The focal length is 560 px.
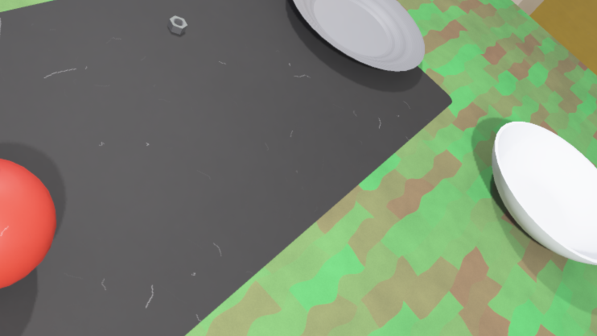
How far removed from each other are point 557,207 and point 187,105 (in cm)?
36.8

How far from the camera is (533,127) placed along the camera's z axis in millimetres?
551

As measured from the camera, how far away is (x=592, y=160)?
2.115 ft

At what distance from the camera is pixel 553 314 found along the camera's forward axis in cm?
45.4

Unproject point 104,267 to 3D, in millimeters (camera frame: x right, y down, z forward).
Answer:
(-106, 54, 305)

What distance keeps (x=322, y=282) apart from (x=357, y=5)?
0.347m

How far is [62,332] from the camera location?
27.5 cm

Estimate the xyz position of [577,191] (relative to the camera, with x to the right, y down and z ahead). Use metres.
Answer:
(0.274, 0.023, 0.557)

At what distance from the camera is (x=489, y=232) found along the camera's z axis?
1.572 ft

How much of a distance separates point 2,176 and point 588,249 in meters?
0.477

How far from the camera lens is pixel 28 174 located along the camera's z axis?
26.1cm

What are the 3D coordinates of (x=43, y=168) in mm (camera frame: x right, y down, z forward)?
(-149, 0, 323)

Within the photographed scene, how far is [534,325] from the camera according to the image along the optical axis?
436 millimetres

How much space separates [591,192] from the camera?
1.815 feet

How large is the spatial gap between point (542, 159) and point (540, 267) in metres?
0.129

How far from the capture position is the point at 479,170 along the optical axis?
1.732 feet
